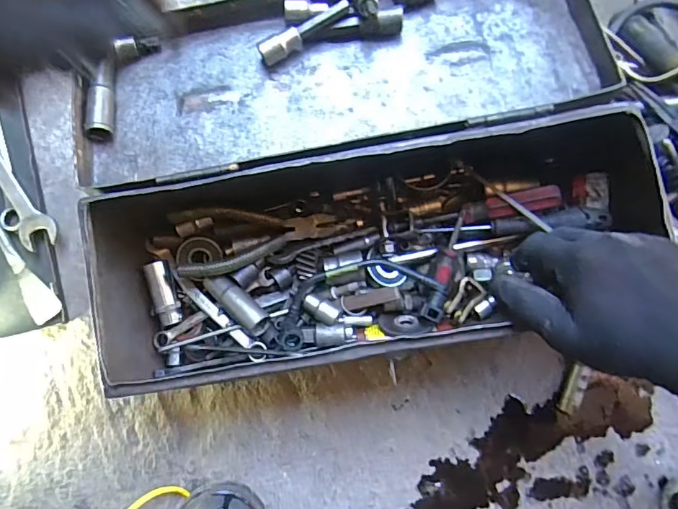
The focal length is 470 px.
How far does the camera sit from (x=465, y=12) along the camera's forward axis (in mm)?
430

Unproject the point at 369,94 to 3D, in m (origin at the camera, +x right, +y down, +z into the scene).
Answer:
(0.026, -0.139, 0.413)

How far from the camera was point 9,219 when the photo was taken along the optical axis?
498 mm

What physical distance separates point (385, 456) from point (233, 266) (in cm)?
25.0

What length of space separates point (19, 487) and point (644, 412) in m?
0.65

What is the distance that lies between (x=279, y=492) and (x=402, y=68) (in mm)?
431

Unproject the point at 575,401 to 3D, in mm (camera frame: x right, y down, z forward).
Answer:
(236, 146, 486)

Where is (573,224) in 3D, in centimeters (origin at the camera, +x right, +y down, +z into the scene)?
(20.6, -2.7, 42.6)

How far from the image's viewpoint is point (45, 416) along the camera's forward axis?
1.621ft

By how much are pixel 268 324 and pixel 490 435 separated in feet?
0.84

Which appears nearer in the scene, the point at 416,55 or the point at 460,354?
the point at 416,55

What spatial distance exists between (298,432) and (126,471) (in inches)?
7.31

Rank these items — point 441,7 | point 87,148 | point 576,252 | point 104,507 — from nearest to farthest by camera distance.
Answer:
point 576,252 < point 87,148 < point 441,7 < point 104,507

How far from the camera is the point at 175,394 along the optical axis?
501mm

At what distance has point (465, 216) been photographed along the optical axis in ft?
1.51

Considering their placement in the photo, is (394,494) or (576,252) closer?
(576,252)

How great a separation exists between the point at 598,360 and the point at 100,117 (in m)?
0.42

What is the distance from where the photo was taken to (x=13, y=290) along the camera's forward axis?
49.8 cm

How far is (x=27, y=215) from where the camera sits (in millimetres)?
489

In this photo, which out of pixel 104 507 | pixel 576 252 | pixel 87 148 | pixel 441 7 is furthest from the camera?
pixel 104 507

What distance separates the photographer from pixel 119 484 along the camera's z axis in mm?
487

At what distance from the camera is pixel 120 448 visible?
1.613 ft

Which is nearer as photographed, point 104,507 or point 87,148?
point 87,148
